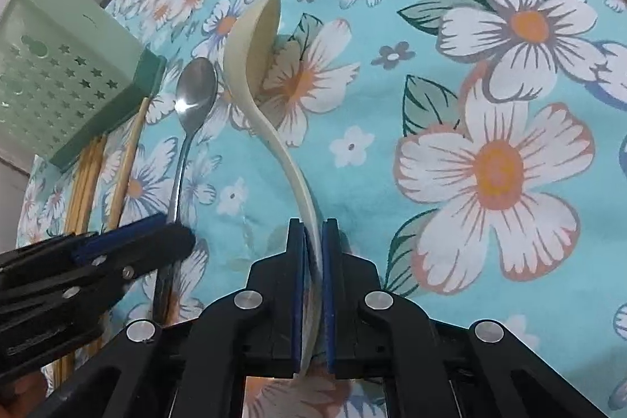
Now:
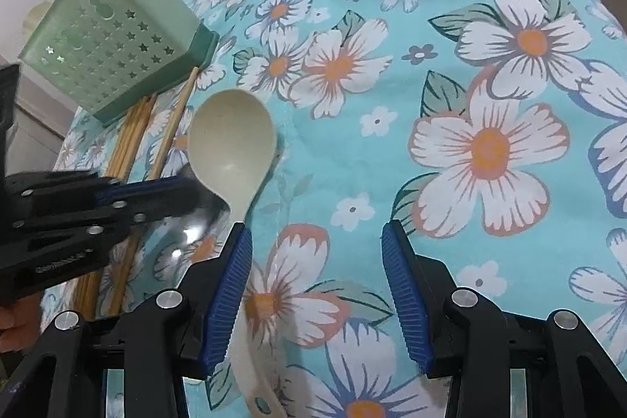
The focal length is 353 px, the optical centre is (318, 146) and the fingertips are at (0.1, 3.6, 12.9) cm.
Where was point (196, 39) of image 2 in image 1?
[141, 67]
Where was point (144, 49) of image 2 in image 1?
[86, 86]
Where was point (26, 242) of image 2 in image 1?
out of view
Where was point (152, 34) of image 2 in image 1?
[91, 68]
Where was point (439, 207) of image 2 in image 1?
[445, 252]
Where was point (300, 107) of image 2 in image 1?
[257, 137]
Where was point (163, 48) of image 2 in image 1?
[106, 82]
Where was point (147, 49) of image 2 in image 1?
[89, 85]
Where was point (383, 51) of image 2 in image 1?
[348, 58]
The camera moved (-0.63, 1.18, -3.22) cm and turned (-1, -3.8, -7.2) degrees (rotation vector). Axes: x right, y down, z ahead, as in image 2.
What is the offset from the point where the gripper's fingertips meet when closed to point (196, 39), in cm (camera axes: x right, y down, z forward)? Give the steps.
In image 1: (141, 67)
Lens distortion: too large to triangulate
Depth by eye ≈ 28.5 cm
Right of the camera ≈ -10.7 cm
Down from the camera ≈ -9.3 cm
Offset = (right, down, depth) - fingertips = (-10.7, -9.3, 28.5) - (0.1, 3.6, 12.9) = (-10.8, -12.9, 15.6) cm
If I closed now, would that point be between the fingertips? no
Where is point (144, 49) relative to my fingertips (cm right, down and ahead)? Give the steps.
In image 1: (86, 86)
Lens distortion: too large to triangulate
Depth by eye ≈ 27.1 cm
Right of the camera ≈ -15.1 cm
Down from the camera ≈ -8.4 cm
Offset = (right, down, depth) - fingertips = (-15.1, -8.4, 27.1) - (0.1, 3.6, 12.9) = (-15.2, -12.0, 14.2) cm
If I closed now, would that point be between the fingertips? no
